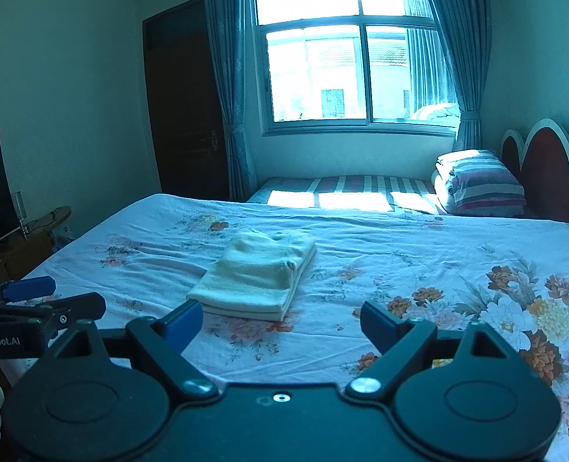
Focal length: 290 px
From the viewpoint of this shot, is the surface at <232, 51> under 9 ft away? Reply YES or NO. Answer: YES
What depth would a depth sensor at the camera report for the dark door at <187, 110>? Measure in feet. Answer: 7.8
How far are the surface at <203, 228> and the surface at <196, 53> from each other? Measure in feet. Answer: 7.0
